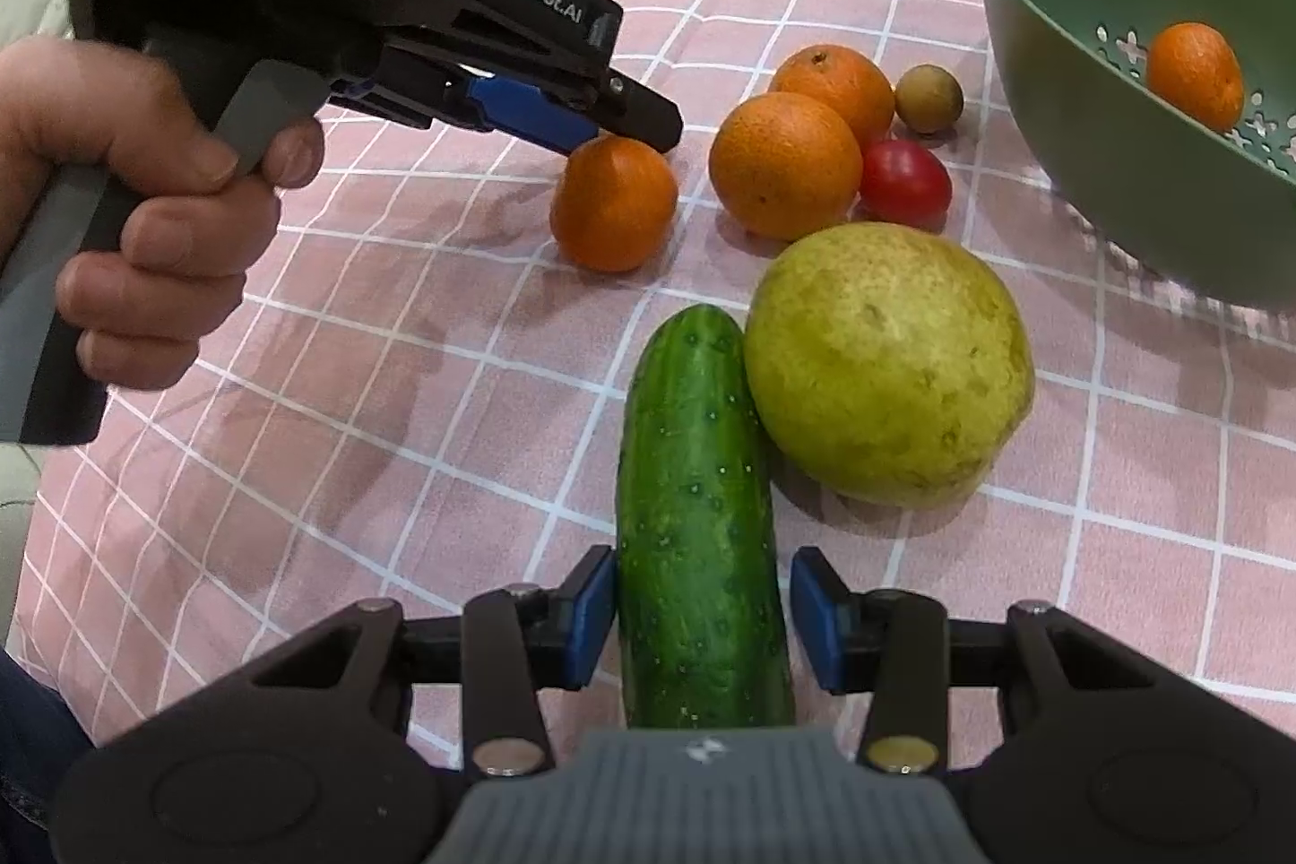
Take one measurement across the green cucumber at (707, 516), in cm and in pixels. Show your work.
Physical span ≈ 3.1 cm
Edges: (617, 521), (773, 513)
Span in pixels = √((773 - 617)² + (521 - 513)²) = 156 px
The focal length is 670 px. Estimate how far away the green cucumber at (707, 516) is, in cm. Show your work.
Distance from the camera = focal length · physical span / span in pixels = 670 · 3.1 / 156 = 13.3 cm
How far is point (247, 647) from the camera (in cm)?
18.6
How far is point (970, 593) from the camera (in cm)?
15.8
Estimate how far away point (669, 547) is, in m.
0.123
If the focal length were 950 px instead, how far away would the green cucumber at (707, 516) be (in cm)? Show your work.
Distance from the camera = focal length · physical span / span in pixels = 950 · 3.1 / 156 = 18.9 cm
